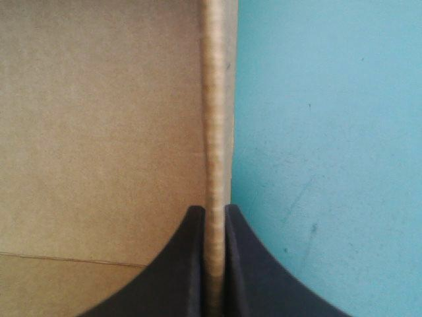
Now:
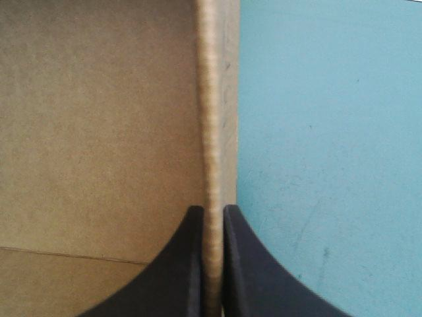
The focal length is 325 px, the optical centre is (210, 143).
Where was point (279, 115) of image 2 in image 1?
[278, 94]
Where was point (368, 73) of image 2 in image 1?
[373, 52]
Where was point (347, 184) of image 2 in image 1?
[341, 163]
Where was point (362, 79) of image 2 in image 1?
[367, 58]
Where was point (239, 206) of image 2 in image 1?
[233, 180]
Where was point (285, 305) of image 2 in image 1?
on the gripper
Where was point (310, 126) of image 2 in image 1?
[309, 105]
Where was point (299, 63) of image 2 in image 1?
[302, 41]
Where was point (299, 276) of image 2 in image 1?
[285, 249]
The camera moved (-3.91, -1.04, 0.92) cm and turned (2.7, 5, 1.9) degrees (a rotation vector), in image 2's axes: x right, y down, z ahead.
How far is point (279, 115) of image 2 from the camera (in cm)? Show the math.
Match in image 1: (278, 94)
Lens distortion: small
With the camera's turn undone = (278, 94) rotated by (-2.7, -5, -1.9) degrees = (247, 108)
Parallax in x = 247 - 279 = -32 px
Pixels from centre = 247 - 210 = 37 px
Depth = (focal length * move right - pixels from centre * move ahead) / parallax = (325 * (-3.91) - 37 * 0.92) / (-32) = (-1270.75 - 34.04) / (-32) = -1304.79 / (-32) = 40.8 cm
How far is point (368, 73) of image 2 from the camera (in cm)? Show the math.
Match in image 1: (373, 52)
Lens distortion: small
With the camera's turn undone = (373, 52) rotated by (-2.7, -5, -1.9) degrees = (335, 67)
Parallax in x = 335 - 368 = -33 px
Pixels from centre = 335 - 210 = 125 px
Depth = (focal length * move right - pixels from centre * move ahead) / parallax = (325 * (-3.91) - 125 * 0.92) / (-33) = (-1270.75 - 115) / (-33) = -1385.75 / (-33) = 42.0 cm
